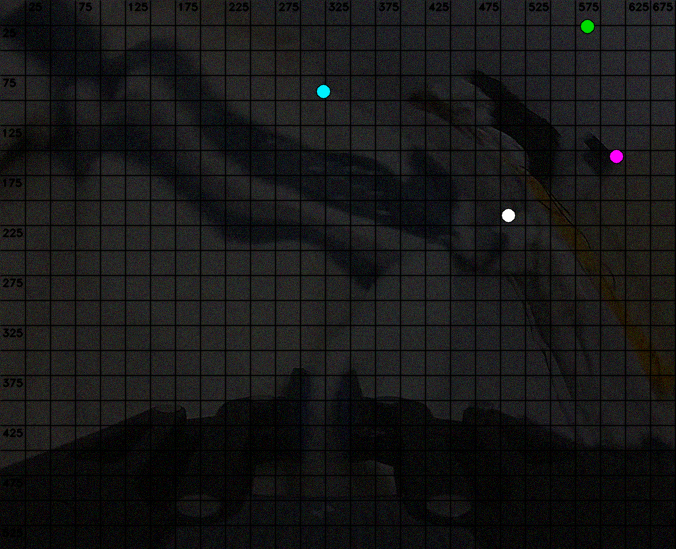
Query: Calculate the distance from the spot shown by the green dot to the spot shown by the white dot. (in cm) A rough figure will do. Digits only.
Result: 109
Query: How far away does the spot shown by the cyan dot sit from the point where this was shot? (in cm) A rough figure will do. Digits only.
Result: 52
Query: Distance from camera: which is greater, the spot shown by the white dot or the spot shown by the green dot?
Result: spot shown by the green dot
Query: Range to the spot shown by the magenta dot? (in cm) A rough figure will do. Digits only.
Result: 120
